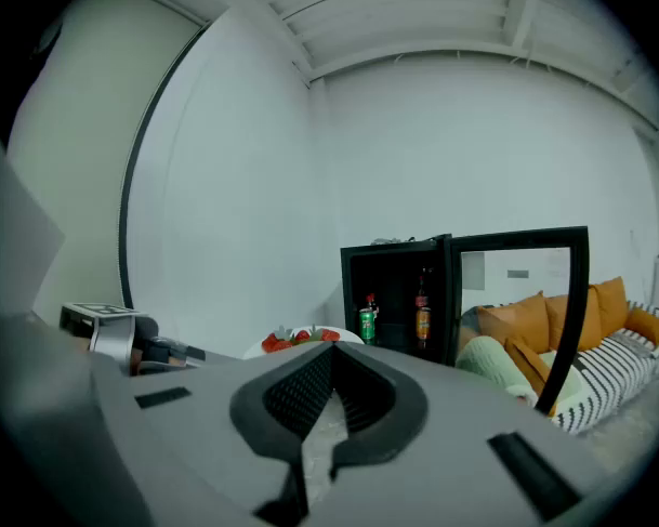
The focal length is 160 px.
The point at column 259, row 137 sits 24.8 in from the camera.
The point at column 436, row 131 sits 28.5 in from the camera.
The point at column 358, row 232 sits 39.1 in from the camera.
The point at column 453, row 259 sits 15.6 in from the camera.
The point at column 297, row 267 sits 33.6 in from the camera.
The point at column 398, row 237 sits 35.3 in from the camera.
